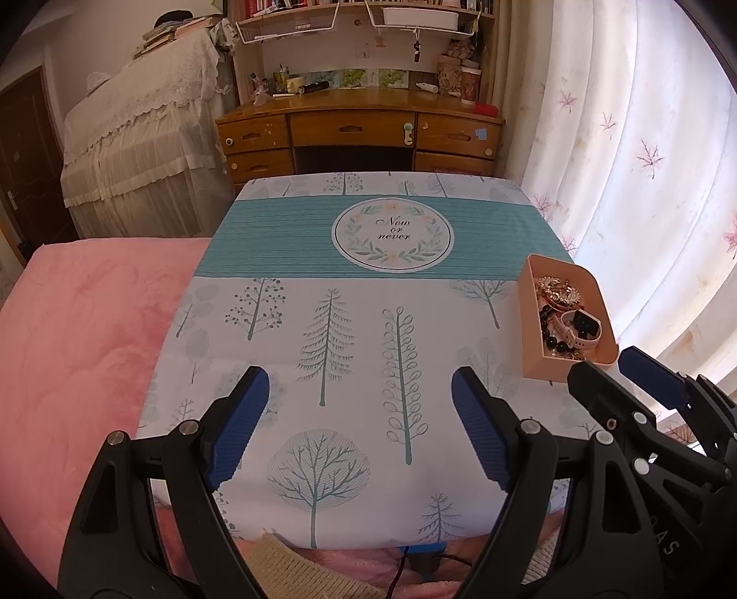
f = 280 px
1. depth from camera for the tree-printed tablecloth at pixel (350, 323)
347 millimetres
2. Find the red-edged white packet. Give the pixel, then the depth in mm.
I'd need a view that shows the red-edged white packet, and this one doesn't.
